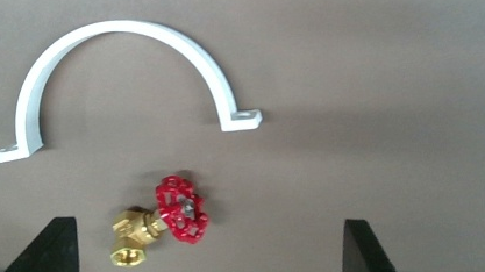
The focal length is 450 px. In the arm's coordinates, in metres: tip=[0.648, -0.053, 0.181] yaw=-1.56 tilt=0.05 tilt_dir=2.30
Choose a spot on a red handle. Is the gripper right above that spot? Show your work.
Red handle: at (176, 197)
Where the gripper would land: (234, 131)
Error right in the image ≈ -0.043 m
Error up in the image ≈ -0.047 m
Image right, in the arm's axes = (cos(yaw), sin(yaw)) = (cos(-1.56), sin(-1.56)) = (0.011, -1.000)
Image up, in the arm's axes = (-sin(yaw), cos(yaw)) = (1.000, 0.011)
Move = error right · image right + error up · image up = -0.043 · (0.011, -1.000) + (-0.047) · (1.000, 0.011) = (-0.047, 0.042) m
Goal = tip + move = (0.648, -0.053) + (-0.047, 0.042) = (0.601, -0.011) m
Distance to move = √((-0.047)² + 0.042²) = 0.063 m
Lined up (within 0.02 m)? 0.063 ≥ 0.02, so no
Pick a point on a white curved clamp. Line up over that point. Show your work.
White curved clamp: at (129, 27)
Where the gripper would land: (234, 131)
Error right in the image ≈ -0.073 m
Error up in the image ≈ 0.076 m
Image right, in the arm's axes = (cos(yaw), sin(yaw)) = (cos(-1.56), sin(-1.56)) = (0.011, -1.000)
Image up, in the arm's axes = (-sin(yaw), cos(yaw)) = (1.000, 0.011)
Move = error right · image right + error up · image up = -0.073 · (0.011, -1.000) + 0.076 · (1.000, 0.011) = (0.075, 0.074) m
Goal = tip + move = (0.648, -0.053) + (0.075, 0.074) = (0.723, 0.021) m
Distance to move = √(0.075² + 0.074²) = 0.105 m
Already lined up (within 0.02 m)? 0.105 ≥ 0.02, so no
